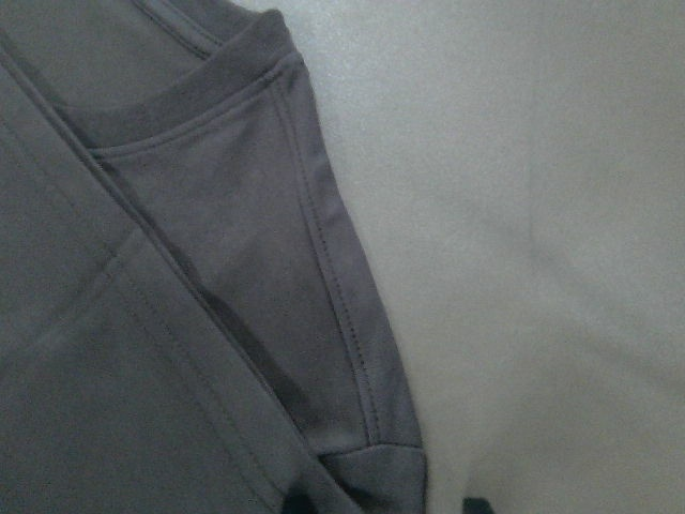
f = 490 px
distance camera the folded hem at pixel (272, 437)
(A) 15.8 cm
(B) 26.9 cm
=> A
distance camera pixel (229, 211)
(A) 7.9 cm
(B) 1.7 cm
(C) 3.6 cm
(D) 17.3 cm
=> D
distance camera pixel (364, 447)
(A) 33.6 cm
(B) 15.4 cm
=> B
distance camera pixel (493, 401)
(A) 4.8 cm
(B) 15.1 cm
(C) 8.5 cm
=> B
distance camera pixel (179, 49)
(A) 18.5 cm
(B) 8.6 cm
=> A
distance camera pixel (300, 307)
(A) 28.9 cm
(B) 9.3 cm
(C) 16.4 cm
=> C
